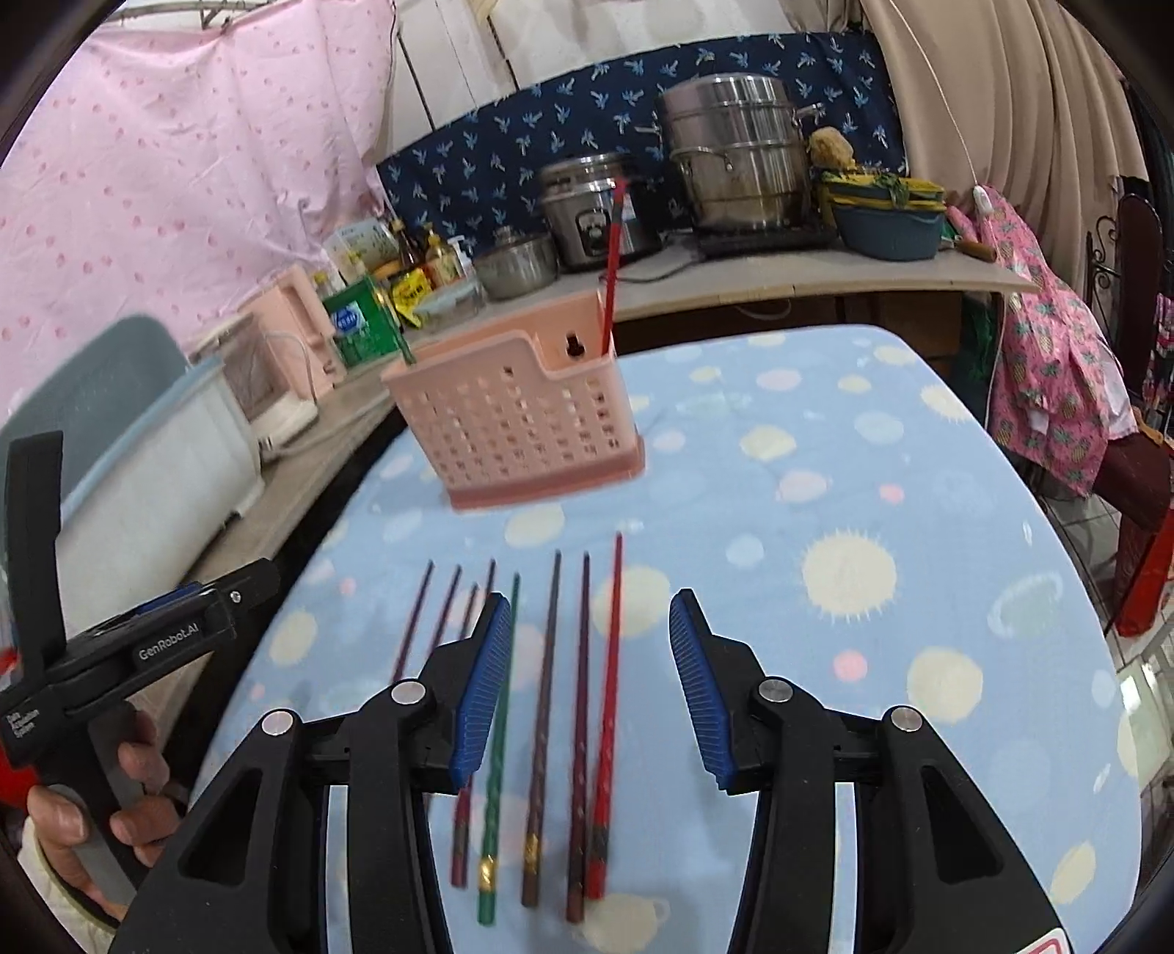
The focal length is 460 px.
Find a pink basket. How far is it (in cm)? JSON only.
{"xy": [511, 419], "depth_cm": 34.7}
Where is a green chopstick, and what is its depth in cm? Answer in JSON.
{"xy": [486, 875], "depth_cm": 16.3}
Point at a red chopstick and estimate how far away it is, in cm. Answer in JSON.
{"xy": [601, 816], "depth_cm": 18.1}
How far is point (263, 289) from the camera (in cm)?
58.8
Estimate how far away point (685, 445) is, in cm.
39.2
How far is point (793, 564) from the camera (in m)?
0.26
